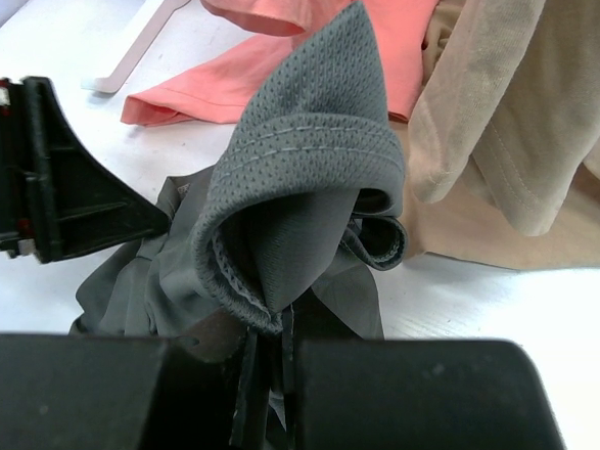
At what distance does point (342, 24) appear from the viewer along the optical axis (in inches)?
2.65

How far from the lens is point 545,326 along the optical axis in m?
0.256

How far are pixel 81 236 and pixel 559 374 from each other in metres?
0.304

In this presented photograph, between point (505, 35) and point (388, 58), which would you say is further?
point (388, 58)

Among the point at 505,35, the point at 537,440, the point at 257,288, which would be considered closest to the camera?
the point at 537,440

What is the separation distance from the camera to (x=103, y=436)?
30 millimetres

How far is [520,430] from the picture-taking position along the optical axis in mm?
30

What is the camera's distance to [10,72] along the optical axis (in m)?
0.527

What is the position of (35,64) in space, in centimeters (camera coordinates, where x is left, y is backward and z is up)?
(35.1, -52.4, 21.2)

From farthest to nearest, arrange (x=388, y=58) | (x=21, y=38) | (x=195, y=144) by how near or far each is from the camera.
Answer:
(x=21, y=38) > (x=195, y=144) > (x=388, y=58)

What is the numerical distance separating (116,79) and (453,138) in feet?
1.398

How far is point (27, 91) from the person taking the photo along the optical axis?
19.9cm

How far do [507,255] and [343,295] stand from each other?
0.125m

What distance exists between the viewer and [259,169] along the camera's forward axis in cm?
6.9

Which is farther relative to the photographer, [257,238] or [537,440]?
[257,238]

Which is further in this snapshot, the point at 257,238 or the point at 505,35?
the point at 505,35

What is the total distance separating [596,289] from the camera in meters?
0.260

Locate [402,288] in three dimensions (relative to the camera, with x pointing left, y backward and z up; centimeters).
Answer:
(-7.3, -28.8, -4.6)

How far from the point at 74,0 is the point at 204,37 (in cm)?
26.5

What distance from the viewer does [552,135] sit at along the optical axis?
160mm

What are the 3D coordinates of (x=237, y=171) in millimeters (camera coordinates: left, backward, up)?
(11, -71, 10)

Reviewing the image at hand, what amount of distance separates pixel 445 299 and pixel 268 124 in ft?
0.796

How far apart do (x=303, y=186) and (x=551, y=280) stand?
0.265 m
